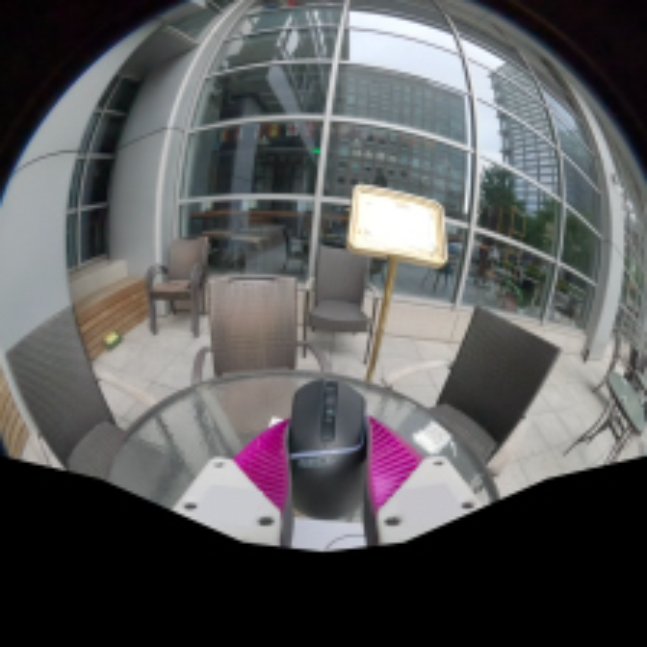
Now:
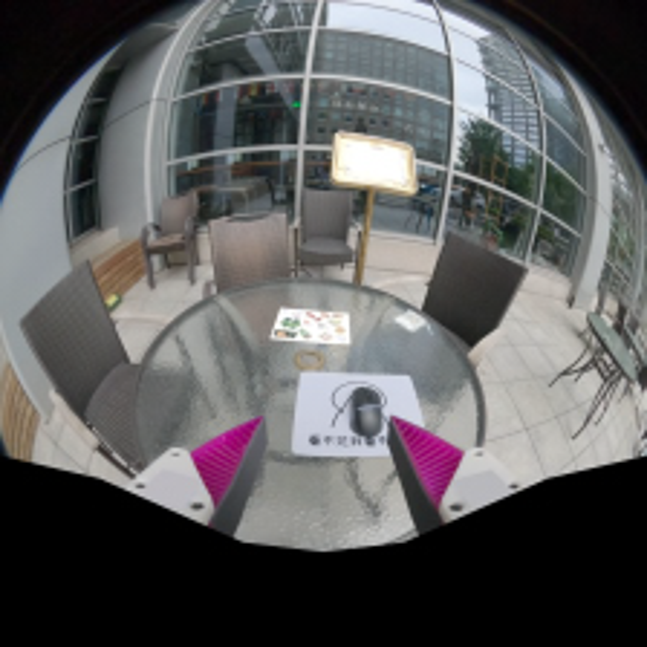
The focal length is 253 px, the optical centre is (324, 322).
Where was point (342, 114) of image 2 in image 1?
[362, 163]
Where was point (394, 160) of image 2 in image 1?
[421, 221]
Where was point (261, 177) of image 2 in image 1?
[278, 226]
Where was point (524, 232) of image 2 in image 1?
[541, 287]
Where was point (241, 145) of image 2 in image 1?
[259, 191]
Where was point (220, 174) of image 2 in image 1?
[237, 219]
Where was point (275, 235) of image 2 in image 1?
[281, 302]
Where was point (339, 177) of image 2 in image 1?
[357, 243]
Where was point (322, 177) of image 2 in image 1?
[339, 232]
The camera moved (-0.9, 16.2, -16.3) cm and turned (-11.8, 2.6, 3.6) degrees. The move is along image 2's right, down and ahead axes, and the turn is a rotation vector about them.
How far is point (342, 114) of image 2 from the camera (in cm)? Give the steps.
Same point in image 1: (362, 163)
Lens distortion: too large to triangulate
Estimated depth ≈ 207.4 cm
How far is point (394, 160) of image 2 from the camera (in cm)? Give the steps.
Same point in image 1: (421, 221)
Lens distortion: too large to triangulate
Estimated depth ≈ 104.6 cm
